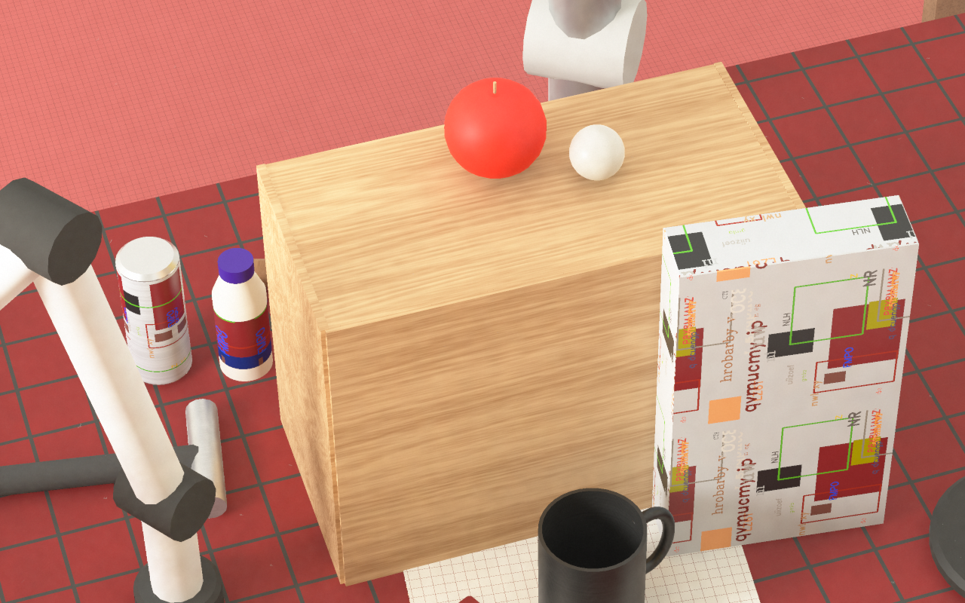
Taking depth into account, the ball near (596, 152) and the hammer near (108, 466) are 51 centimeters apart.
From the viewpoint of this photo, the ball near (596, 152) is 221 centimeters away.
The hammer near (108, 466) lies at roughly 241 centimeters from the camera.
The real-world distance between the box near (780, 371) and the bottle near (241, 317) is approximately 49 centimeters.
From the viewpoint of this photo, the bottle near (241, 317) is 245 centimeters away.
